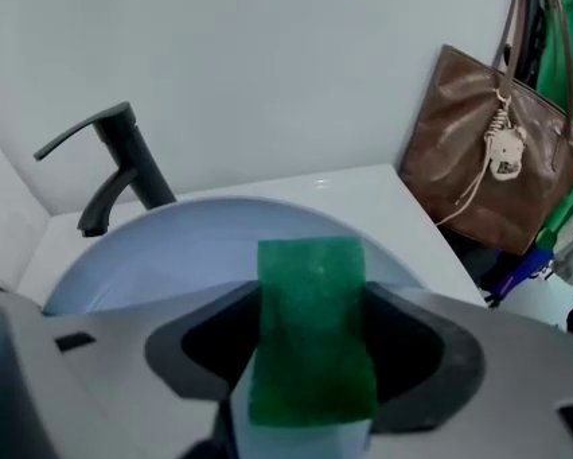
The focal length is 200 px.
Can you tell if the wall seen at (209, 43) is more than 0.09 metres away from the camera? Yes
